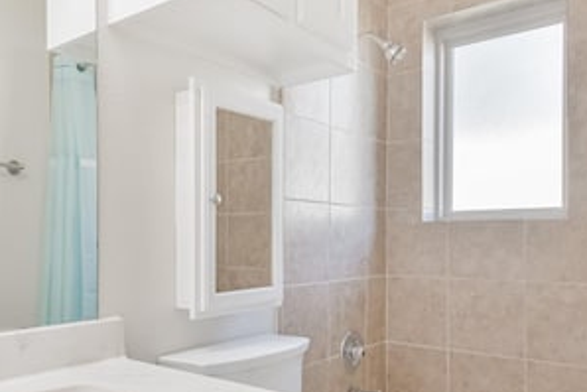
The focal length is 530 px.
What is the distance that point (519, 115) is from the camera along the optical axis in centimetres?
219

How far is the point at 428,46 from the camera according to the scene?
2.32 meters

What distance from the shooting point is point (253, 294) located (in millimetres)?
1480

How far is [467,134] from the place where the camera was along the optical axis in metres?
2.31

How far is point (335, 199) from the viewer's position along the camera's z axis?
6.66ft

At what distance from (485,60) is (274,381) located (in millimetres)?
1591

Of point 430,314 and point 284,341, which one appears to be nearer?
point 284,341

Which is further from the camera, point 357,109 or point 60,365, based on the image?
point 357,109

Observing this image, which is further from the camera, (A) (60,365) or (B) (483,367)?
(B) (483,367)

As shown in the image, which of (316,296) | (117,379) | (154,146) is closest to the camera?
(117,379)

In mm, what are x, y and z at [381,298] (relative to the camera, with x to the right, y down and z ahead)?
(370, 447, 2277)

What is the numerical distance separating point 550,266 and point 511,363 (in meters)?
0.39

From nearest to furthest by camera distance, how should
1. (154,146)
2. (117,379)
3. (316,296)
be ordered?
(117,379) → (154,146) → (316,296)

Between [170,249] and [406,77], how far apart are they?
1385mm

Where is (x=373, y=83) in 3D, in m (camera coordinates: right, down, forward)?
(0.33, -0.46, 2.30)

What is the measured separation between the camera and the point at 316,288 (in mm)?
1909

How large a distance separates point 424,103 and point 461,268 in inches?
27.5

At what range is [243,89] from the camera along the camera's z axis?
1.60 m

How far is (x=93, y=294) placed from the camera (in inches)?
47.1

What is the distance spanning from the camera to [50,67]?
1.18 metres

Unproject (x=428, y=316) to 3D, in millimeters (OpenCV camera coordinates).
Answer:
(549, 502, 2189)

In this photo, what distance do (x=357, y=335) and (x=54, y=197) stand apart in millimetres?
1328

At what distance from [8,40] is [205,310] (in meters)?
0.75
